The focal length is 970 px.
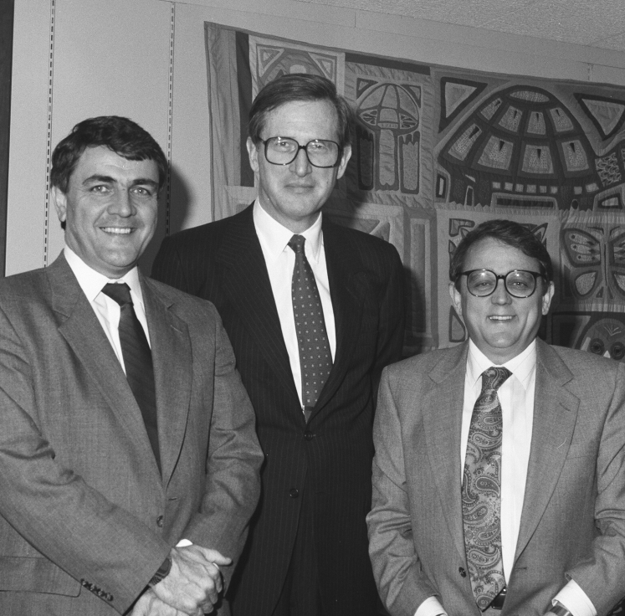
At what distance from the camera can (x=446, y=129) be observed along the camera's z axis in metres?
4.01

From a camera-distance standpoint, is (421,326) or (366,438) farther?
(421,326)

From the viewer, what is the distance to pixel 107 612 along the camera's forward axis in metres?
1.84

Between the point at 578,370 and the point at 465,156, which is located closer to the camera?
the point at 578,370

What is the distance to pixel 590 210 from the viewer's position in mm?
4314

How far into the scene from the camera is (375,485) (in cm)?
221

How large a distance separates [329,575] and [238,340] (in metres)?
0.60

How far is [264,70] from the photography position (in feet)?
12.0

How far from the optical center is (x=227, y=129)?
3.58m

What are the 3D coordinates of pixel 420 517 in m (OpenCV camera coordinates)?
(0.23, 0.46, 2.10)

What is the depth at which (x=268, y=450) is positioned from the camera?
2287 mm

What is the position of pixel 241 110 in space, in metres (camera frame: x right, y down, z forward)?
(-0.26, -0.73, 3.60)

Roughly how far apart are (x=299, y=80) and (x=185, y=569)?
4.05 feet

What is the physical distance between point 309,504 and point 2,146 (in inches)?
68.4

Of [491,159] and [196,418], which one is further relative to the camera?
[491,159]

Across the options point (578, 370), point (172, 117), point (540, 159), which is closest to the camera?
point (578, 370)

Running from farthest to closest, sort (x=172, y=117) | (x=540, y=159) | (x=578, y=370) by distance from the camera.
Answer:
(x=540, y=159) > (x=172, y=117) > (x=578, y=370)

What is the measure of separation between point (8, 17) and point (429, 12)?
1637 millimetres

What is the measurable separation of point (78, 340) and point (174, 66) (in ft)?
6.07

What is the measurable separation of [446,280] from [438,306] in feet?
0.38

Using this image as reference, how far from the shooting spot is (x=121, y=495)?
1.88m

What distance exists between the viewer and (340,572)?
2.32 metres

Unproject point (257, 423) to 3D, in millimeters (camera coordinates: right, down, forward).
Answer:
(-132, 276, 2312)
